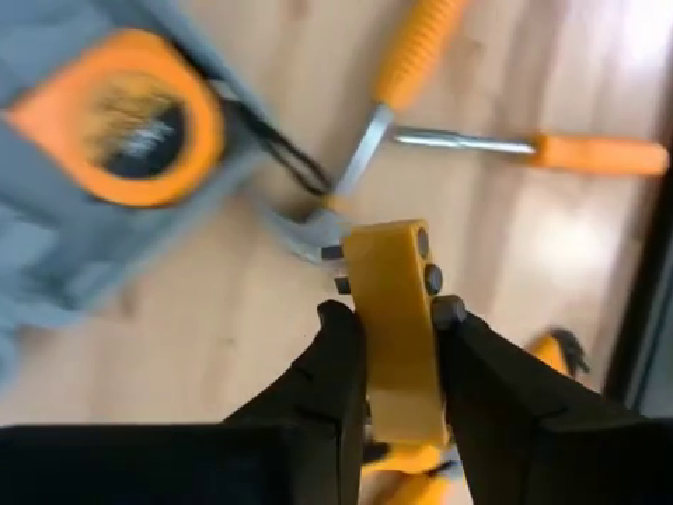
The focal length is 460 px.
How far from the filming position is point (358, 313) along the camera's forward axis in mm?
95

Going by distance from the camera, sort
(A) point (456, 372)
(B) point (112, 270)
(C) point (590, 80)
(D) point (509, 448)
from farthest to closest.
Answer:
1. (C) point (590, 80)
2. (B) point (112, 270)
3. (A) point (456, 372)
4. (D) point (509, 448)

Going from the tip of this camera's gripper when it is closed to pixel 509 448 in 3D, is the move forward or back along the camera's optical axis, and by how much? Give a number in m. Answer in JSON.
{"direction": "back", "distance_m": 0.044}

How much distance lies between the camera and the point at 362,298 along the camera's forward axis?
94 mm

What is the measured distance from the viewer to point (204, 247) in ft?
0.703

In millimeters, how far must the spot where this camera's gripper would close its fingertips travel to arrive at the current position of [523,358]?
35

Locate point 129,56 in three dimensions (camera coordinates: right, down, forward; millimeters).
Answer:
(-75, -71, 171)

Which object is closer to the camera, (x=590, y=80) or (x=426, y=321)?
(x=426, y=321)

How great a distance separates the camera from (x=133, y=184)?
178mm

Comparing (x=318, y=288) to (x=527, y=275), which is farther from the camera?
(x=527, y=275)

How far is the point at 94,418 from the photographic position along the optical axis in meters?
0.214

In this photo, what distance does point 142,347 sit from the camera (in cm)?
21.4

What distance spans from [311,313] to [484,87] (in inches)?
5.87

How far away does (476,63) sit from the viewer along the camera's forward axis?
0.770 feet

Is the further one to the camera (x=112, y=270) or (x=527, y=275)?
(x=527, y=275)

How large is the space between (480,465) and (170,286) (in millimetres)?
171

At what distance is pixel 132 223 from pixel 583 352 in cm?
26.7

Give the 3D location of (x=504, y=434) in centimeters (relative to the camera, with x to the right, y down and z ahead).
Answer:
(2.5, 2.7, 6.5)

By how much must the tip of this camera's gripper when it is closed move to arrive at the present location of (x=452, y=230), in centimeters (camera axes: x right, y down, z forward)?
(4.5, -3.0, 13.9)

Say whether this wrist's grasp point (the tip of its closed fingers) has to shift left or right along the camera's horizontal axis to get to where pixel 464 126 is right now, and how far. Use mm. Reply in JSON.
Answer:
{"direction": "right", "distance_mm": 49}

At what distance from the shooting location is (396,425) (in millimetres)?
98

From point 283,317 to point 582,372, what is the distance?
19.9 centimetres

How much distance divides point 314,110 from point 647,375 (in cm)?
26.4

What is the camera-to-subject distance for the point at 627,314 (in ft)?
0.945

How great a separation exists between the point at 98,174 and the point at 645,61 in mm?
302

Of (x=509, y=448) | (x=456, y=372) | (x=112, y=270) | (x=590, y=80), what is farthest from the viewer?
(x=590, y=80)

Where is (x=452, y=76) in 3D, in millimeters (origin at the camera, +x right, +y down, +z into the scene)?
(60, -91, 232)
